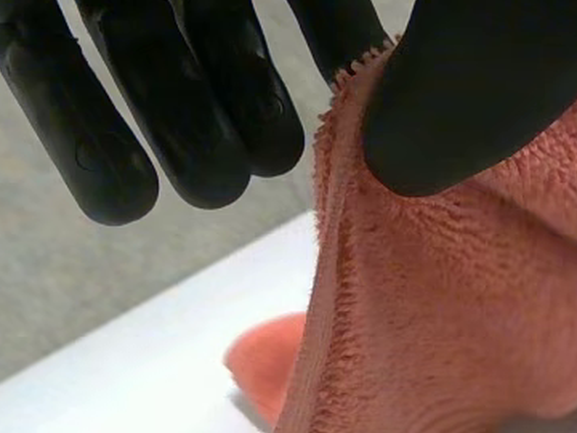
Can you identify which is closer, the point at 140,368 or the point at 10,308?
the point at 140,368

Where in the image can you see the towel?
(489, 355)

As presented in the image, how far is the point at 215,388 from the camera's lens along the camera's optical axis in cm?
45.5

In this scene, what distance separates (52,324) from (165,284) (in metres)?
0.126

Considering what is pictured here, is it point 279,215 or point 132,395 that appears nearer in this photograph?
point 132,395

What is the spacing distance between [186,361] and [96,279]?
0.673 ft

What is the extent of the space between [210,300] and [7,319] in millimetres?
217

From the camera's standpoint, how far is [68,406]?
526mm

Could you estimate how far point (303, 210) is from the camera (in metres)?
0.750

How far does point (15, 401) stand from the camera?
58.1 cm

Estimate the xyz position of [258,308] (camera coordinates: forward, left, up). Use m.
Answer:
(0.549, 0.026, -0.080)

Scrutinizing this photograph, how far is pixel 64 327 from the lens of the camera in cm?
66.5

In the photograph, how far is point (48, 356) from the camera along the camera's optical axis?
0.659 m

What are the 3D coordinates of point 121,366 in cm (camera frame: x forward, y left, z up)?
(56.0, 14.9, -13.4)

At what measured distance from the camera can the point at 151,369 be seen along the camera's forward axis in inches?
20.70

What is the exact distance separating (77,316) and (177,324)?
0.461ft

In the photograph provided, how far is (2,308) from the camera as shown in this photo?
2.100 feet
